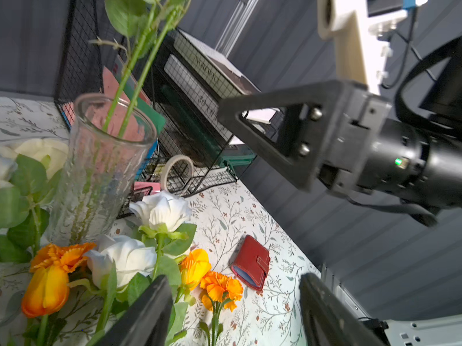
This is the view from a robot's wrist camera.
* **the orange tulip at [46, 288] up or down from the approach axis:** down
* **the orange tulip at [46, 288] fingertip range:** 20.8 cm
